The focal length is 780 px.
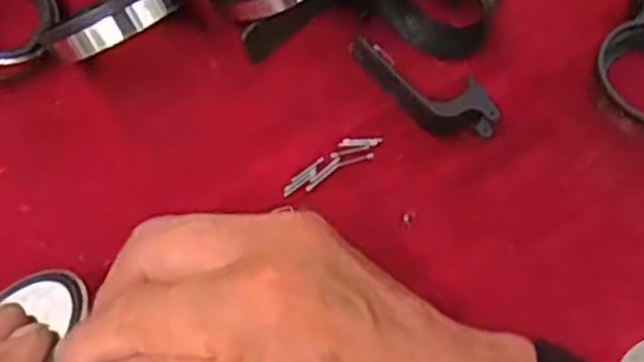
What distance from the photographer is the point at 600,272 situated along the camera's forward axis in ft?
1.260

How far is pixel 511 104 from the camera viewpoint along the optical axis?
1.356ft

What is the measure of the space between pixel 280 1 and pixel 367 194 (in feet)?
0.399

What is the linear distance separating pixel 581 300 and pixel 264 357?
0.665 feet

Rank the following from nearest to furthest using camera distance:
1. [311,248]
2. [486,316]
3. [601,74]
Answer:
[311,248] < [486,316] < [601,74]

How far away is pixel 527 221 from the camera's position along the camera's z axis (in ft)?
1.283

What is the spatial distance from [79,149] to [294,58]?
12.2 centimetres

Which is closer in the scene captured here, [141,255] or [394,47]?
[141,255]

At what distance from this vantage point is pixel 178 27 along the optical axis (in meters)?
0.432

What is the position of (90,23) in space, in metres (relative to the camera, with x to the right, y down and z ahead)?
(-0.113, -0.077, 0.389)

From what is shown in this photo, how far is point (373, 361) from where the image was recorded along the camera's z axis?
0.244m

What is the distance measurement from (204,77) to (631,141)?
229mm

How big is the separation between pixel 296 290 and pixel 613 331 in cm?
20.4

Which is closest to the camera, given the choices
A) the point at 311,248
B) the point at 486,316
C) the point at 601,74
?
the point at 311,248

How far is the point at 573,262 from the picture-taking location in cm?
38.4

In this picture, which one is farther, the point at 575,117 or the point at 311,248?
the point at 575,117

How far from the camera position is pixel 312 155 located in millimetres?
403

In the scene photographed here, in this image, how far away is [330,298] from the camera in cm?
24.4

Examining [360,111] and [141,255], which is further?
[360,111]

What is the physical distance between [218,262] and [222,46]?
193 mm

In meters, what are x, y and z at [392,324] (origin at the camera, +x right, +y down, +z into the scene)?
(0.023, 0.048, 0.256)

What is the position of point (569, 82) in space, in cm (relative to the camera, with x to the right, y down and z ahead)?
(13.5, -5.4, 41.6)

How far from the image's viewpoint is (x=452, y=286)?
0.374 metres
